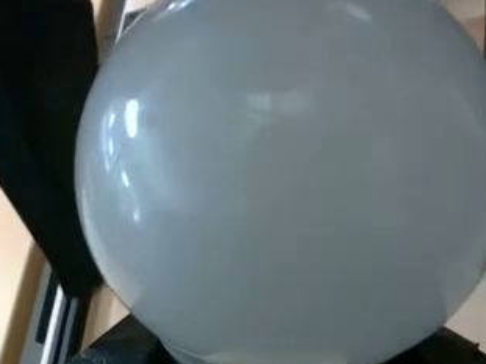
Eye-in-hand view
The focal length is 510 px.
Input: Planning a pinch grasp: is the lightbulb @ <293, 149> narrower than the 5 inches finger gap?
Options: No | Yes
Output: Yes
